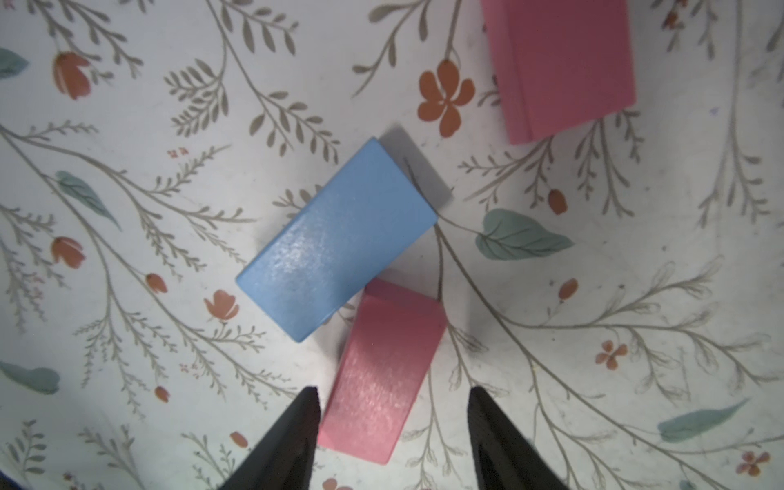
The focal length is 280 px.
The length of the pink block seen at (382,373) is about 6.1 cm.
The estimated width of the pink block seen at (382,373) is 2.9 cm.
The camera is separated from the pink block seen at (382,373) by 9.2 cm.
The actual distance between the blue block seen at (337,238) and the pink block seen at (382,373) is close to 4.5 cm.
